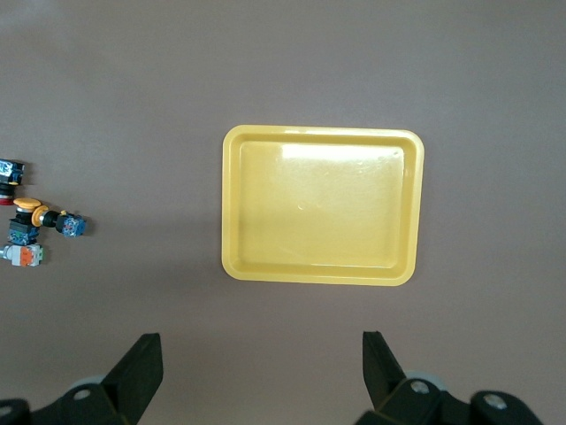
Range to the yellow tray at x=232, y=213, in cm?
It's about 59.1 centimeters away.
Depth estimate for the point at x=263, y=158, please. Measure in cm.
59.5 centimeters or so.
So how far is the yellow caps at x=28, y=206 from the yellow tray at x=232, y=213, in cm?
Close to 36.0 centimeters.
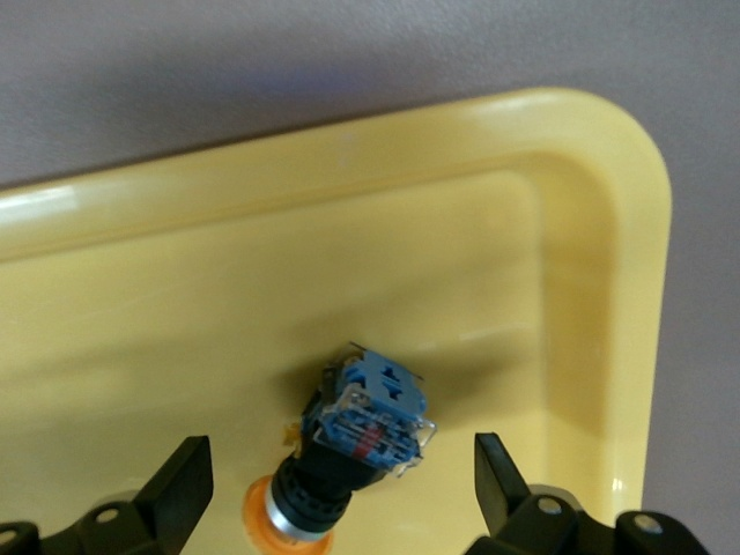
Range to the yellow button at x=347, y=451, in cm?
It's about 14.2 centimeters away.
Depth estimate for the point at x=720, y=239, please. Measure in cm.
14.5 centimeters or so.
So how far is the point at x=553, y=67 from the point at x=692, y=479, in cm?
Close to 18.2 centimeters.
